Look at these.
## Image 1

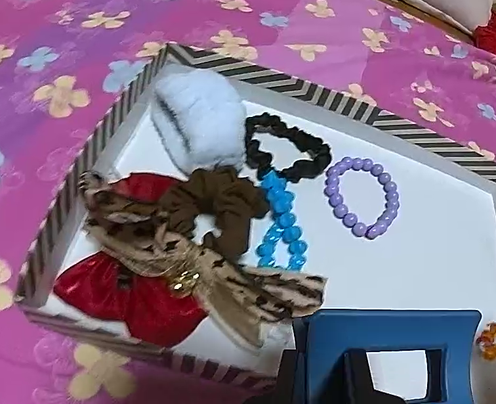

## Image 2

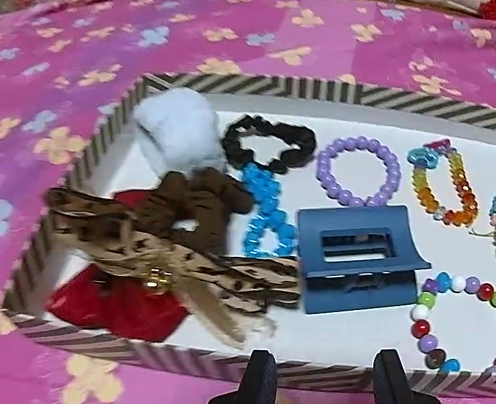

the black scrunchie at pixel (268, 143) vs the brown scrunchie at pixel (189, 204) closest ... The brown scrunchie
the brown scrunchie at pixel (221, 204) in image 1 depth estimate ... 0.224 meters
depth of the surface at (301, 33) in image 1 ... 0.435 meters
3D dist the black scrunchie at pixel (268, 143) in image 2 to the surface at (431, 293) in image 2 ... 0.165 meters
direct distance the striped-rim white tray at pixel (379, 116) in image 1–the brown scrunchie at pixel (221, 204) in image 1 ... 0.166 meters
